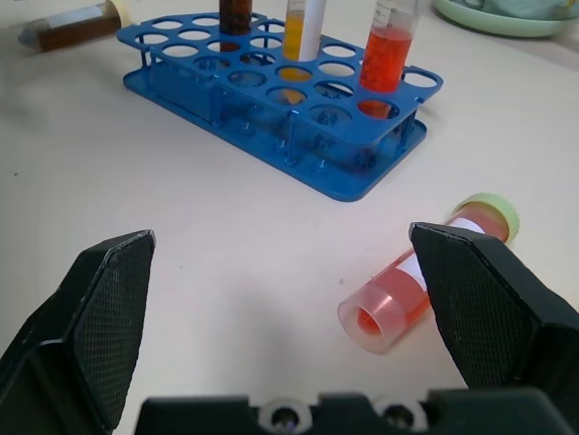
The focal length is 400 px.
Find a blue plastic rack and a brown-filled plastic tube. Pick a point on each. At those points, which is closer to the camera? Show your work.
Blue plastic rack: pixel (276, 100), depth: about 26.6 cm
Brown-filled plastic tube: pixel (70, 25), depth: about 38.5 cm
Comparison: 26.6 < 38.5
Closer: blue plastic rack
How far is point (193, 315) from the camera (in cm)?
19.5
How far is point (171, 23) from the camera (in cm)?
38.7
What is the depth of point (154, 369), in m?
0.175
